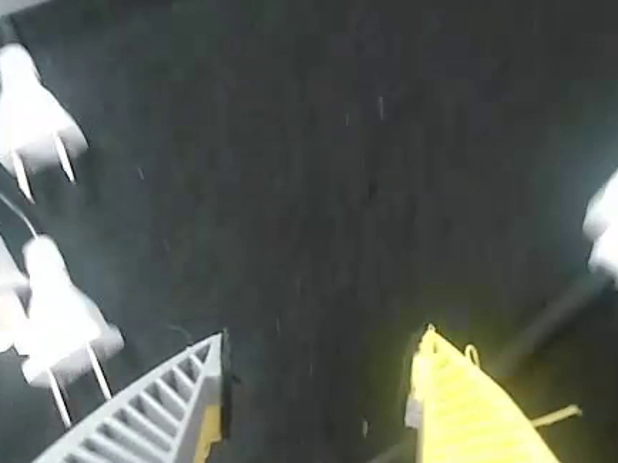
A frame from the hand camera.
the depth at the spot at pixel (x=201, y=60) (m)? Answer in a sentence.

The estimated depth of the spot at pixel (x=201, y=60) from the camera is 0.20 m.

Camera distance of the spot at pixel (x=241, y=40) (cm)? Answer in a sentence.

Measured from the camera, the spot at pixel (x=241, y=40) is 20 cm away.

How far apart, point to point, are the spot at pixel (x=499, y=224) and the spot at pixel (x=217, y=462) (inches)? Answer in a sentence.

As the crow flies, the spot at pixel (x=499, y=224) to the spot at pixel (x=217, y=462) is 4 in.

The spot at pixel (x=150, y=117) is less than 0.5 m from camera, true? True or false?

True

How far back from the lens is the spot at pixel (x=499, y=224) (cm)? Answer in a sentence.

Measured from the camera, the spot at pixel (x=499, y=224) is 17 cm away.

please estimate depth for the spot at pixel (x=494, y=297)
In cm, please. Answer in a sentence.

The camera is separated from the spot at pixel (x=494, y=297) by 17 cm.

